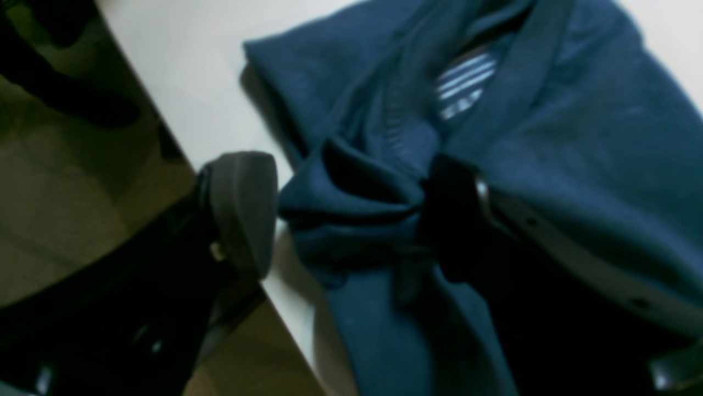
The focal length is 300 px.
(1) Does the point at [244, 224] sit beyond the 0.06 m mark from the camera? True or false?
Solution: True
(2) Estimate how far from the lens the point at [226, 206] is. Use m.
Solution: 0.074 m
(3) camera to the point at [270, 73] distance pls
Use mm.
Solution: 141 mm
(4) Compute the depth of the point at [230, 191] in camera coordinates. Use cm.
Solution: 7.4 cm
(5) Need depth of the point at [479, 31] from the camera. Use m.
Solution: 0.143 m
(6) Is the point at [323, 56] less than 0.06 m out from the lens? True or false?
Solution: False
